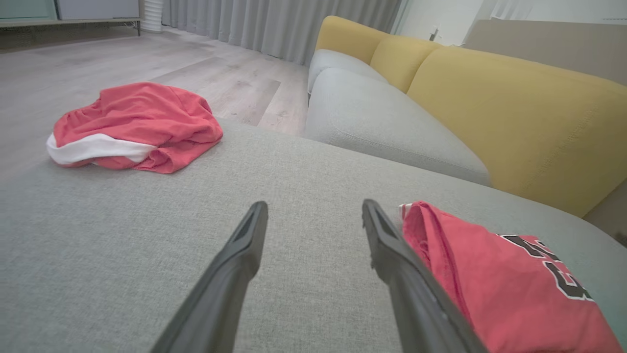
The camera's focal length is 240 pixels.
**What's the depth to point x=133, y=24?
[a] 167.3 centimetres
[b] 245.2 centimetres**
b

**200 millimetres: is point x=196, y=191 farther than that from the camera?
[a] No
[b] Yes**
b

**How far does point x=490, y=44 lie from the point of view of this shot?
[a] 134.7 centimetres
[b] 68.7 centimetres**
a

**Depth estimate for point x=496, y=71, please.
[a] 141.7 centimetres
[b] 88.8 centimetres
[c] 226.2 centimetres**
b

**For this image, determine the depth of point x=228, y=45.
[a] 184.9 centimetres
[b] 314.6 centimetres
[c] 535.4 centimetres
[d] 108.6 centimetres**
b

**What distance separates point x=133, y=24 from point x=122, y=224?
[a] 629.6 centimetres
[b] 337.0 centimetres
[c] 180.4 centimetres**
b

